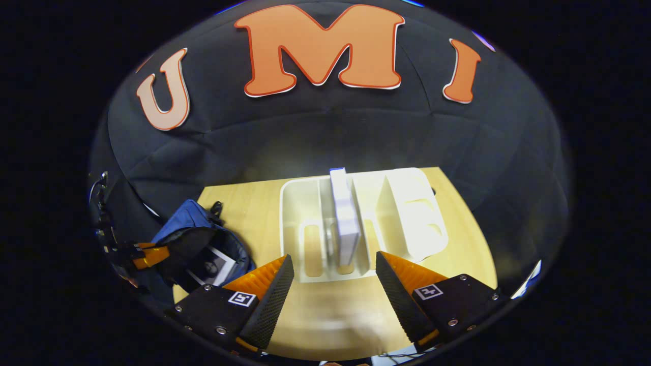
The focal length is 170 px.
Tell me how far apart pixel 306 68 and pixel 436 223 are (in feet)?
1.50

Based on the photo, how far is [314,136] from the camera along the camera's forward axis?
43.2 centimetres

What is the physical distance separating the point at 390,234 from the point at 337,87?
422 millimetres

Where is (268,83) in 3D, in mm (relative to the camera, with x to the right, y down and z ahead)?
(-127, -255, 266)

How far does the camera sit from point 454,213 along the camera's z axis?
45.8 cm

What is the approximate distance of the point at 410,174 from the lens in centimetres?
35.8

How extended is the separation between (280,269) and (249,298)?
0.173 ft

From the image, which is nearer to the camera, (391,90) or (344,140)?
(391,90)

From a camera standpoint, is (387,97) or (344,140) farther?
(344,140)

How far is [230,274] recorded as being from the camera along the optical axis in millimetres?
318

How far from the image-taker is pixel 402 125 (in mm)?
406

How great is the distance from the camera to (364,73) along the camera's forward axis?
0.26 meters

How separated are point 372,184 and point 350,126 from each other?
18.5 cm

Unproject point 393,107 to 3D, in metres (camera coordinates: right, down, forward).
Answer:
(0.172, -0.236, 0.350)

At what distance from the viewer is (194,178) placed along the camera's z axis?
52.7cm

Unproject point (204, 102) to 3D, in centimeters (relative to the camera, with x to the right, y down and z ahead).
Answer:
(-30.9, -24.2, 26.4)

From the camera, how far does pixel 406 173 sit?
36.1cm

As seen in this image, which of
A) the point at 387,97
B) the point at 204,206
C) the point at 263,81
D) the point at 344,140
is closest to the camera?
the point at 263,81

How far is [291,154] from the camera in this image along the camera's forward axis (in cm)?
48.9

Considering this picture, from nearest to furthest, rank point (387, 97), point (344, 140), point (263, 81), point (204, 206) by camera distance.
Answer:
point (263, 81)
point (387, 97)
point (344, 140)
point (204, 206)

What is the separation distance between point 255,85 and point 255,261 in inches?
20.51

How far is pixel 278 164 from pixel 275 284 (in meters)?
0.49
